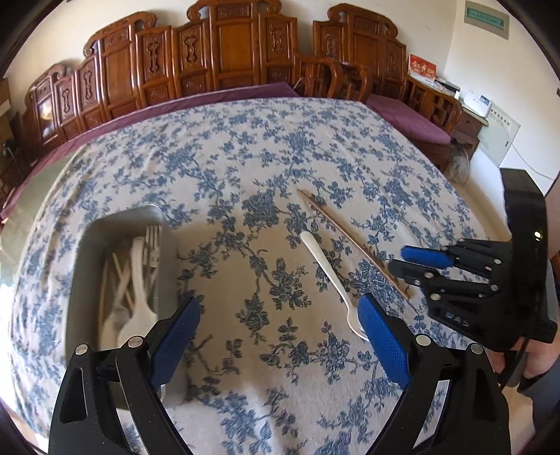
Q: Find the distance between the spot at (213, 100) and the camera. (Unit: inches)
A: 33.3in
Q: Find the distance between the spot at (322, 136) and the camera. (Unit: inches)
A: 16.4in
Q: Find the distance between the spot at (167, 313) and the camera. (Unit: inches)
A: 6.5in
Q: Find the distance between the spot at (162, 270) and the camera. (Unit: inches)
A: 7.0in
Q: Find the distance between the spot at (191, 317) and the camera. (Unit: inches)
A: 4.1in
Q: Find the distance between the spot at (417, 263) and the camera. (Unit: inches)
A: 7.6in
